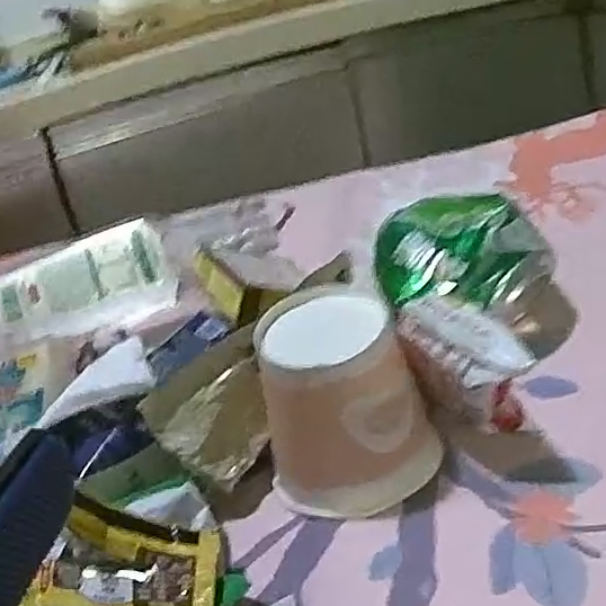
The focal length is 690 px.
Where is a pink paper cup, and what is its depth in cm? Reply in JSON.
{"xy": [357, 444], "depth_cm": 26.4}
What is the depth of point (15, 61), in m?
1.06
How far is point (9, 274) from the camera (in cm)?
40.5
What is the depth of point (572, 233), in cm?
44.5
